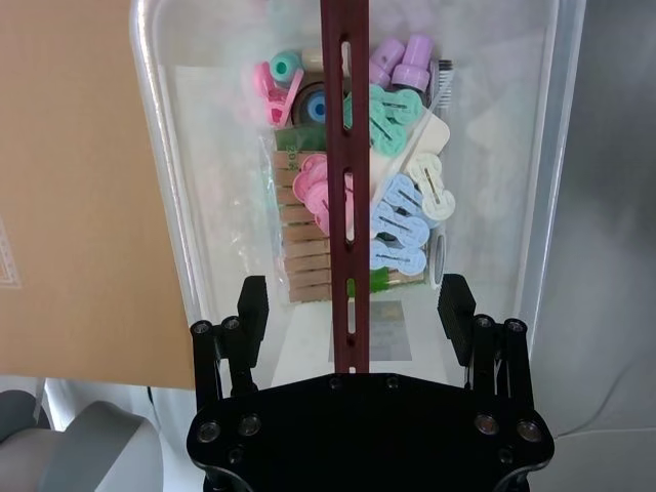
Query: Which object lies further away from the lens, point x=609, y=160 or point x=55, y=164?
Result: Point x=609, y=160.
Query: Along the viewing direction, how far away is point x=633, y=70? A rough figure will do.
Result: 32 inches.
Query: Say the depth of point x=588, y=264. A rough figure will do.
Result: 38 inches.
